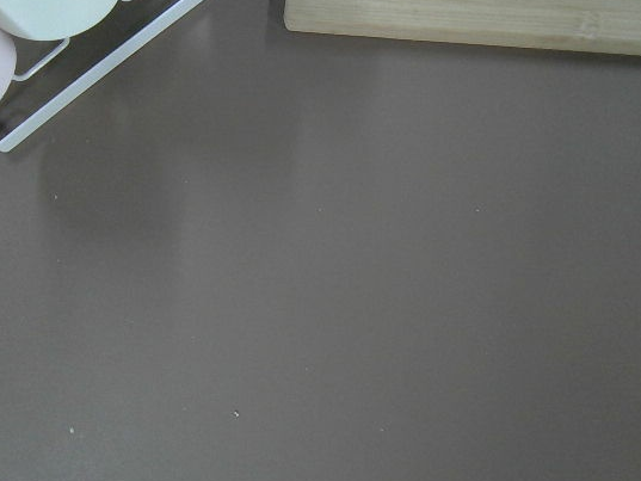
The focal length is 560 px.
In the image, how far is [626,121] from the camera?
351mm

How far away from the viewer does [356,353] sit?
35.4 cm

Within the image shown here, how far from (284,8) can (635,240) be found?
264 millimetres

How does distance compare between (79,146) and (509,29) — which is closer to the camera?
(509,29)

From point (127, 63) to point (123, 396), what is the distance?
0.221 m

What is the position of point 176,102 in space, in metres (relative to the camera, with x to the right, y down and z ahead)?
(-0.096, -0.092, 0.368)

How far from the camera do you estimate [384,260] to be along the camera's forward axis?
356 millimetres

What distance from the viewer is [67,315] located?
36.5 centimetres

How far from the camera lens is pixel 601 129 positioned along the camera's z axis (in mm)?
352

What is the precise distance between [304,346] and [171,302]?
0.092m

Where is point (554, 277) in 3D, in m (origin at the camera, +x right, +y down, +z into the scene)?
(0.147, 0.023, 0.349)

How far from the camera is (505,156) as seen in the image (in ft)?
1.162

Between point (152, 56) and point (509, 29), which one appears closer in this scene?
point (509, 29)

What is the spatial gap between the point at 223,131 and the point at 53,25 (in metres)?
0.118

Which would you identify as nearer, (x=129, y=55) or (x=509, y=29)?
(x=509, y=29)

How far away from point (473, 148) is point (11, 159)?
12.06 inches

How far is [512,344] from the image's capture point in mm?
349

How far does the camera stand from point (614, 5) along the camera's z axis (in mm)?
340

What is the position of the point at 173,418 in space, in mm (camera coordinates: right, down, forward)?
(-95, 115, 358)

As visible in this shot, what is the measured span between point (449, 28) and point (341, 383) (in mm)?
233

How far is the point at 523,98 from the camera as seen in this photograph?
0.355 meters
